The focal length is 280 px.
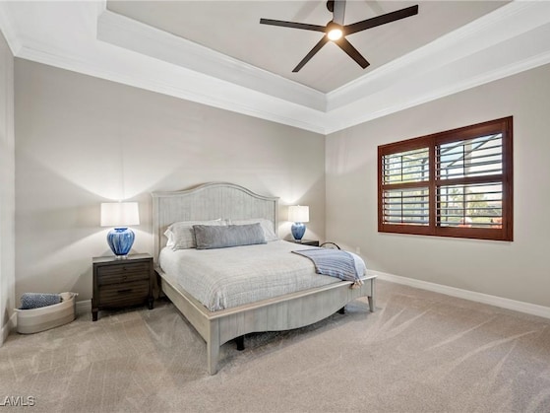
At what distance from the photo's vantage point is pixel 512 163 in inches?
124

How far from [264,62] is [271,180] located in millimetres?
1854

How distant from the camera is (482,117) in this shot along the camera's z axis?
11.2 ft

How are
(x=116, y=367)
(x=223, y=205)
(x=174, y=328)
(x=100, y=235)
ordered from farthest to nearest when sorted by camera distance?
(x=223, y=205) > (x=100, y=235) > (x=174, y=328) > (x=116, y=367)

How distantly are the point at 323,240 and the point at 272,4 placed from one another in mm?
3934

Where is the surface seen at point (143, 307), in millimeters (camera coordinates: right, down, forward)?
(-1534, 1170, 3344)

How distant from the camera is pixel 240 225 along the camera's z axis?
3903mm

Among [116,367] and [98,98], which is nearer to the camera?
[116,367]

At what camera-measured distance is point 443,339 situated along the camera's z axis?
2427mm

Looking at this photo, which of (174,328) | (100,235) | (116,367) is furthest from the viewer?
(100,235)

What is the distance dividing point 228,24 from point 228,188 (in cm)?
213

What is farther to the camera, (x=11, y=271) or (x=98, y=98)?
(x=98, y=98)

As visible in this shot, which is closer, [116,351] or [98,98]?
[116,351]

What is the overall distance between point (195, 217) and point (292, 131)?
2.42 meters

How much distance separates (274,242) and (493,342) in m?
2.54

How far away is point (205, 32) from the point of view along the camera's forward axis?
3.16 m

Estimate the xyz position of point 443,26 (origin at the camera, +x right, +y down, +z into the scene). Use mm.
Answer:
(1798, -1922, 2959)

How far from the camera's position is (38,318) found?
8.69ft

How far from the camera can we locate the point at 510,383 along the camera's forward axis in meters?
1.80

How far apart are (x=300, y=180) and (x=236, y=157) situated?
1362 millimetres

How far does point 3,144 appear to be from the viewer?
2.62 metres

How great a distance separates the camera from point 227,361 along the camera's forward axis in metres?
2.14

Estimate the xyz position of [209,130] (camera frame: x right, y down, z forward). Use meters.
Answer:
(-0.97, -1.13, 4.23)
